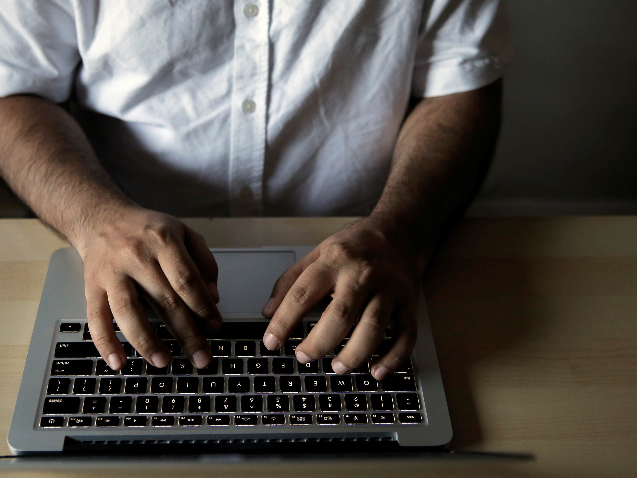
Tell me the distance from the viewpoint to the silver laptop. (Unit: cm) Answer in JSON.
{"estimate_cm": 50.3}
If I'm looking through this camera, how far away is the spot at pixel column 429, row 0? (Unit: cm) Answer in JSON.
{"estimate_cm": 71.9}
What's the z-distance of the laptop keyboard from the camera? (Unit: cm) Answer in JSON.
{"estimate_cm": 50.5}
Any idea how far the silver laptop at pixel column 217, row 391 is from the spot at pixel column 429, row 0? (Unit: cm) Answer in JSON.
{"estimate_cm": 47.2}
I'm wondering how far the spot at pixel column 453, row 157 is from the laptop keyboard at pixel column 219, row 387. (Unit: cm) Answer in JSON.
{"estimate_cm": 36.8}
